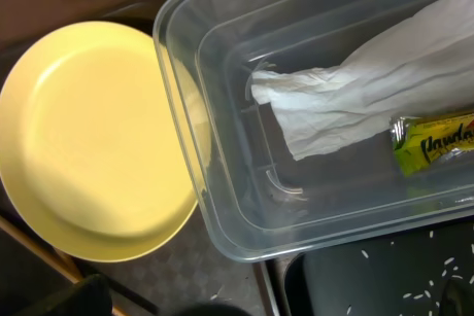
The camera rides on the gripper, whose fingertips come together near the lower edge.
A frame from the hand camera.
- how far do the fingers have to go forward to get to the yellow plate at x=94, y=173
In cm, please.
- 18.6 cm
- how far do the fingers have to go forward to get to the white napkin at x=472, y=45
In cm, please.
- 15.5 cm
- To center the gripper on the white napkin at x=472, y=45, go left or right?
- right
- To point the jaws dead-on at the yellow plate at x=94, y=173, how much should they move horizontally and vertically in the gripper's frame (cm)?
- left 15.1 cm and down 3.7 cm
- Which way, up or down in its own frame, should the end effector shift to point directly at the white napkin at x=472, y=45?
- up
